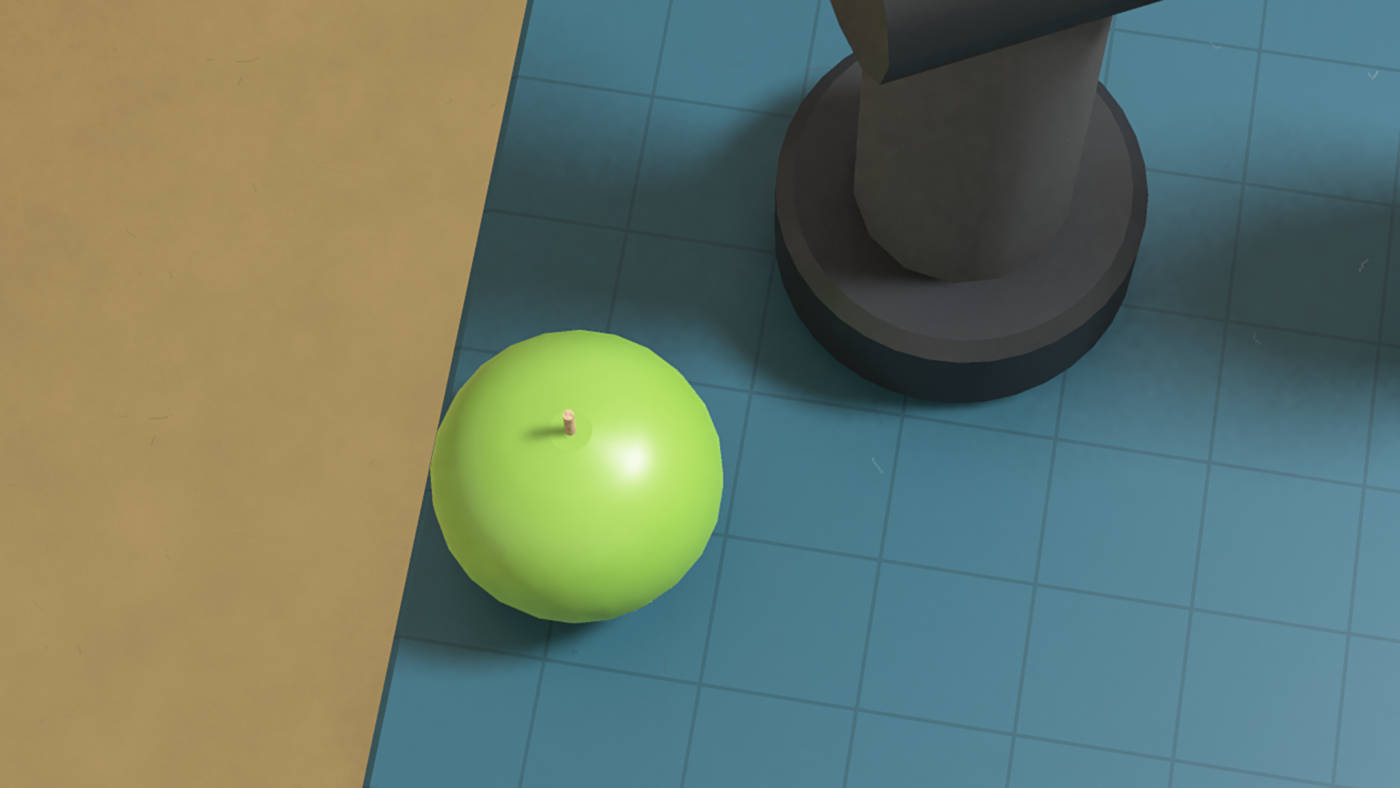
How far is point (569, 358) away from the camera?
2.465 feet

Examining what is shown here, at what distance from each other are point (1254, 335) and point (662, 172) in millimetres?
152

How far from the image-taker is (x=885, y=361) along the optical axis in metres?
0.789

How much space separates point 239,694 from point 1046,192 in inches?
34.29

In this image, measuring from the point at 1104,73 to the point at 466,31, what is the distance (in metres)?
0.862

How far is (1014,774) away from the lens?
775 mm

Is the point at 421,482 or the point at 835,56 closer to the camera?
the point at 835,56

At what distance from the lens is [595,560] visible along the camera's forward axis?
742 millimetres

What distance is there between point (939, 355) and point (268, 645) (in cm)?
82.8

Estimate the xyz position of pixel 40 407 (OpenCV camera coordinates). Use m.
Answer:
(-0.317, 0.006, 1.598)

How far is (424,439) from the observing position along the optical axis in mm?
1590

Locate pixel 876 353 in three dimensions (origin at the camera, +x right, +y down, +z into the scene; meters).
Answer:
(0.042, -0.010, 0.787)

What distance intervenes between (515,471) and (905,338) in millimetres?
102

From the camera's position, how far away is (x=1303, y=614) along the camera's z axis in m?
0.788

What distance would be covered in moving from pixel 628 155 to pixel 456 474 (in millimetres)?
120

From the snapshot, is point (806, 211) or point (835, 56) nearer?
point (806, 211)

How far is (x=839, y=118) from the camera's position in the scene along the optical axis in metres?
0.797

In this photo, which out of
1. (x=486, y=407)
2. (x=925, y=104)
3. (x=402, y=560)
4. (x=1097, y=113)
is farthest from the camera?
(x=402, y=560)

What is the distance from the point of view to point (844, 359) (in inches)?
31.65

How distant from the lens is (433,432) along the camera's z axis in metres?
1.591

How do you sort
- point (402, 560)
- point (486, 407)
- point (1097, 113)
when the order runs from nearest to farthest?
point (486, 407) < point (1097, 113) < point (402, 560)

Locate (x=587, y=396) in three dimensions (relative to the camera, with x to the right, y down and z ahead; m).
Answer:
(-0.025, 0.001, 0.744)

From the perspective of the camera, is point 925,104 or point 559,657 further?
point 559,657
